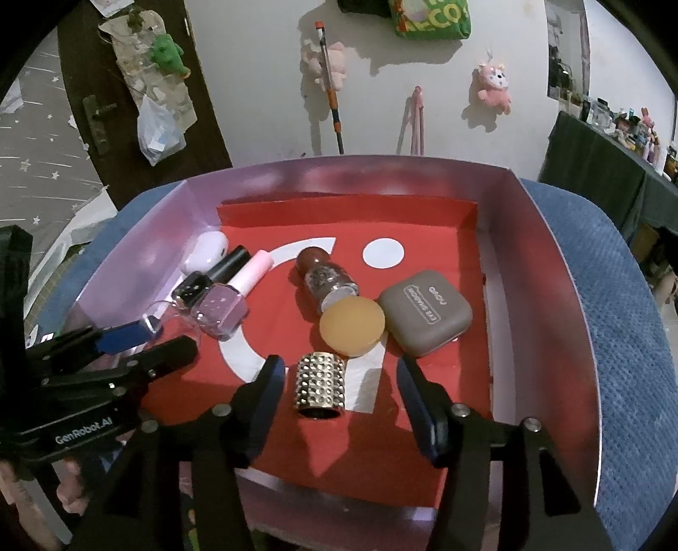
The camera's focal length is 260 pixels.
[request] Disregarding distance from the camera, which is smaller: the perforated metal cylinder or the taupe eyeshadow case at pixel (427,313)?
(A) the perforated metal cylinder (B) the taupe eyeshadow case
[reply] A
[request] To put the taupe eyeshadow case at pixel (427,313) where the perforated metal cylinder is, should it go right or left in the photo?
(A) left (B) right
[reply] A
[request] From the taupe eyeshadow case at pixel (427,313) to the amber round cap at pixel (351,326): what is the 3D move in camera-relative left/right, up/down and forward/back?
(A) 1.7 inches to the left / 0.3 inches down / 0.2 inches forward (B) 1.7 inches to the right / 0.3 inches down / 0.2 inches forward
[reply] A
